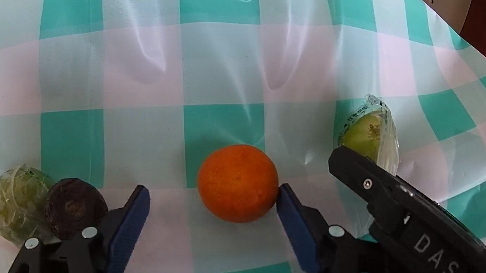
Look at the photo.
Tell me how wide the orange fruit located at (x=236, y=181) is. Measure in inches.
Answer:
1.7 inches
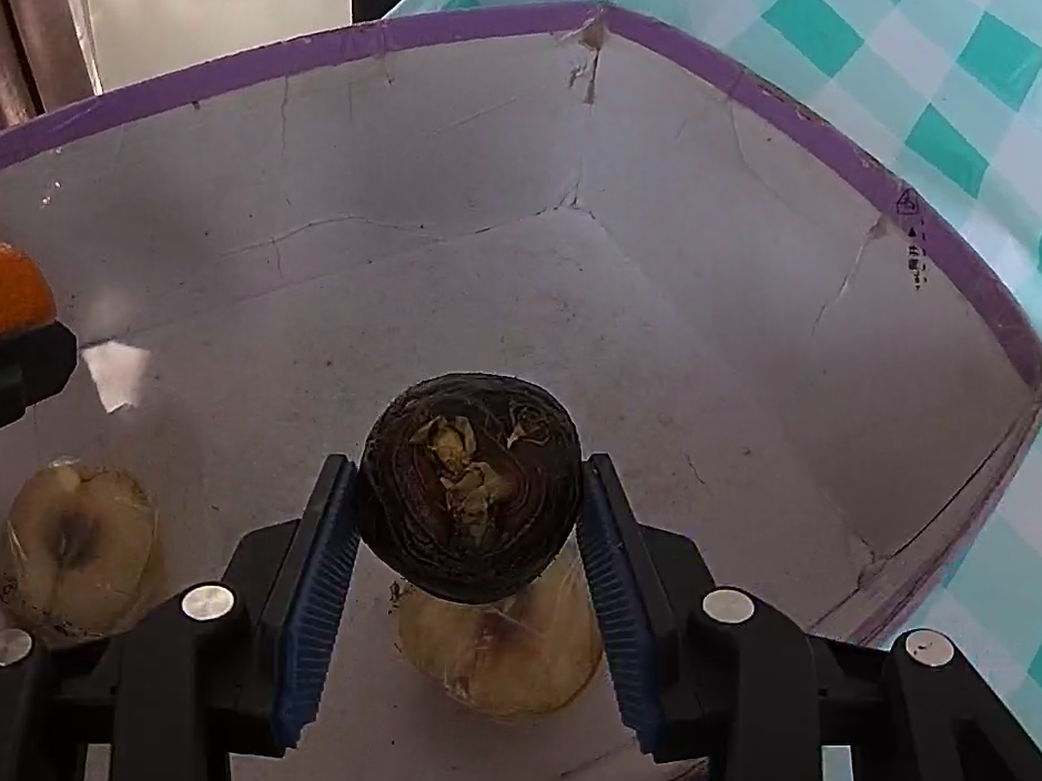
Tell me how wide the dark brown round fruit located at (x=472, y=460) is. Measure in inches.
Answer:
1.5 inches
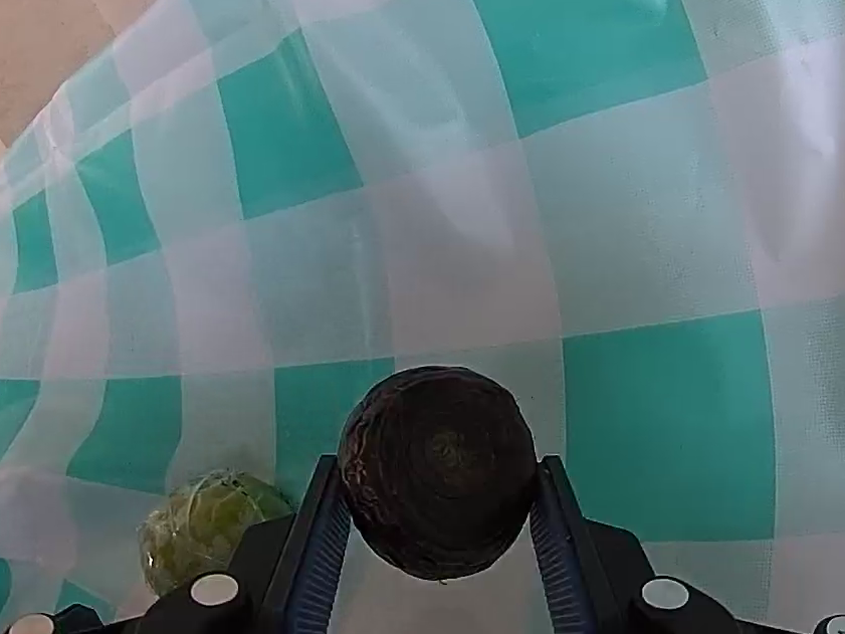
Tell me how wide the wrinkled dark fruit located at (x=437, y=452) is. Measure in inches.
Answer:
1.4 inches
